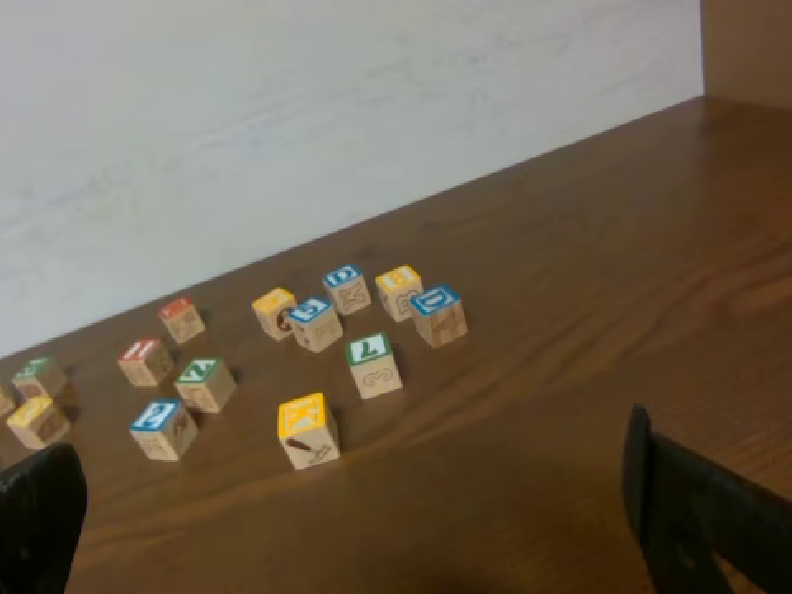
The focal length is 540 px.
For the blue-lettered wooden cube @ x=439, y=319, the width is 36 mm.
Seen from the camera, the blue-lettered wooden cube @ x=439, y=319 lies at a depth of 387 mm.
